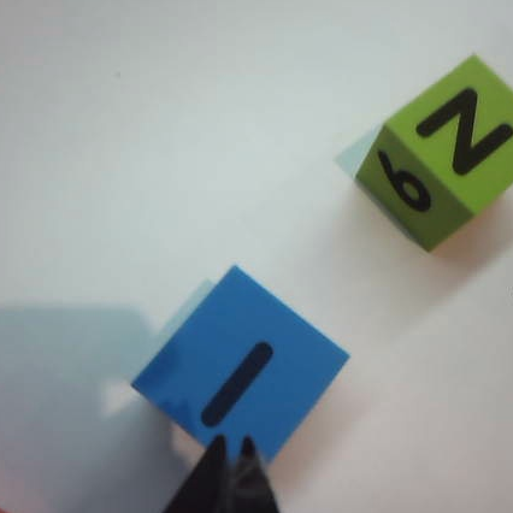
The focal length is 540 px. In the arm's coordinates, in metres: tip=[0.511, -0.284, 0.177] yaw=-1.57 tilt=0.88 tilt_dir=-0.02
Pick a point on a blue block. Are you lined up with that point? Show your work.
Blue block: at (241, 381)
Spot straight below the gripper: (247, 455)
Offset right in the picture ≈ -0.002 m
Offset up in the picture ≈ 0.022 m
Picture right, in the arm's axes = (cos(yaw), sin(yaw)) = (cos(-1.57), sin(-1.57)) = (0.001, -1.000)
Picture up, in the arm's axes = (-sin(yaw), cos(yaw)) = (1.000, 0.001)
Move = offset right · picture right + offset up · picture up = -0.002 · (0.001, -1.000) + 0.022 · (1.000, 0.001) = (0.022, 0.002) m
Goal = tip + move = (0.511, -0.284) + (0.022, 0.002) = (0.533, -0.282) m
Distance to move = √(0.022² + 0.002²) = 0.022 m
Lined up (within 0.02 m)? 0.022 ≥ 0.02, so no
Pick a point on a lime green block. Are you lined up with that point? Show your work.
Lime green block: at (455, 148)
Spot straight below the gripper: (247, 455)
Offset right in the picture ≈ 0.074 m
Offset up in the picture ≈ 0.109 m
Picture right, in the arm's axes = (cos(yaw), sin(yaw)) = (cos(-1.57), sin(-1.57)) = (0.001, -1.000)
Picture up, in the arm's axes = (-sin(yaw), cos(yaw)) = (1.000, 0.001)
Move = offset right · picture right + offset up · picture up = 0.074 · (0.001, -1.000) + 0.109 · (1.000, 0.001) = (0.109, -0.074) m
Goal = tip + move = (0.511, -0.284) + (0.109, -0.074) = (0.620, -0.358) m
Distance to move = √(0.109² + (-0.074)²) = 0.132 m
Lined up (within 0.02 m)? 0.132 ≥ 0.02, so no
